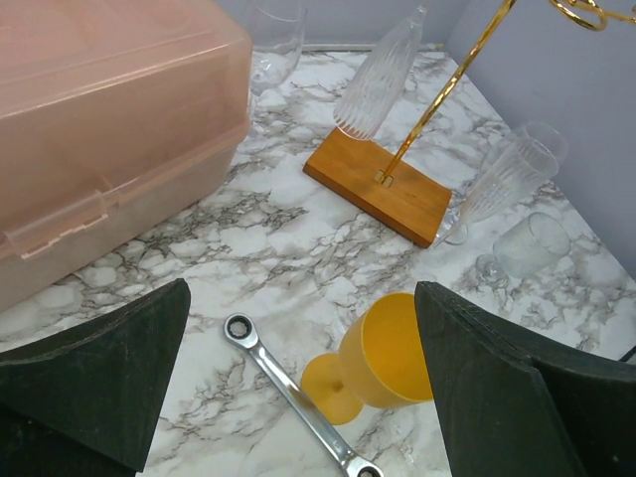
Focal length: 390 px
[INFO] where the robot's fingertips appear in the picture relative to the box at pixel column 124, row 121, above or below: below
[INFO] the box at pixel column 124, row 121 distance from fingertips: 0.23 m
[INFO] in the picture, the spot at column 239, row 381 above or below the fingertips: below
